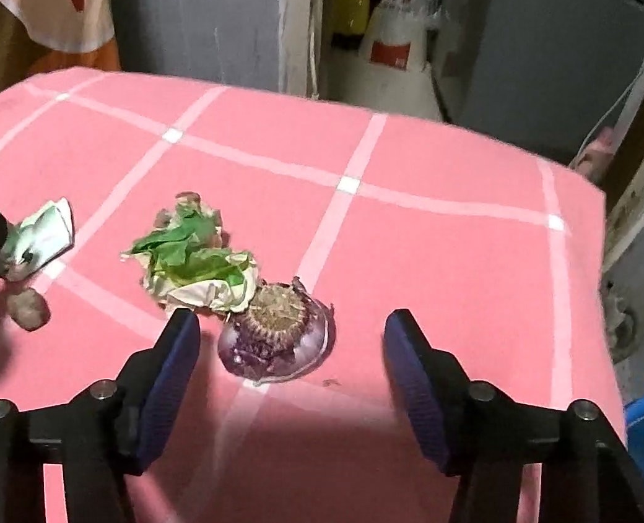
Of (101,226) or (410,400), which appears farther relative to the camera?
(101,226)

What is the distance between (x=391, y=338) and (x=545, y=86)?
96.9cm

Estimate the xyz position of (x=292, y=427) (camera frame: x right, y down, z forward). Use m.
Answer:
(-0.009, 0.055, 0.116)

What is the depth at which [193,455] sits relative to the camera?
0.107 meters

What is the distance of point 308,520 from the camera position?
0.314 feet

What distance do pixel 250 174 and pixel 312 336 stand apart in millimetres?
96

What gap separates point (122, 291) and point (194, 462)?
0.250ft

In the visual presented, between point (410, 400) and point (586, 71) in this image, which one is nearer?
point (410, 400)

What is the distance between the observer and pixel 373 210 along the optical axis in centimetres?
17.5

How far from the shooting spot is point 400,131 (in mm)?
214

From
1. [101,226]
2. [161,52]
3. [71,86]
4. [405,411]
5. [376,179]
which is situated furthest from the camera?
[161,52]

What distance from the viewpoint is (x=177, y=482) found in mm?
100

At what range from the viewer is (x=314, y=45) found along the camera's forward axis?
0.510 meters

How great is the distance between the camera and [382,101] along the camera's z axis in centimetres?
116.3

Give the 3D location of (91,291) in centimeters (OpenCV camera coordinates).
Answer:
(-9.6, 1.5, 13.9)

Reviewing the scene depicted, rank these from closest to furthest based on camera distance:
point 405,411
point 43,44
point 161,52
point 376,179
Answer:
point 405,411
point 376,179
point 43,44
point 161,52

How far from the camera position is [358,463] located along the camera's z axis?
4.27 inches

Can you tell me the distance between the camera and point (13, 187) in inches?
6.30

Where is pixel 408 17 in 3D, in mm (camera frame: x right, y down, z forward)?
(337, -870, 1153)

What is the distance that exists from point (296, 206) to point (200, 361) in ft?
0.275

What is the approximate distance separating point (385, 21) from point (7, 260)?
1.429 metres

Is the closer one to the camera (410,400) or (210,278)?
(410,400)

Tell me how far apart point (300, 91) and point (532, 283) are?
0.533m
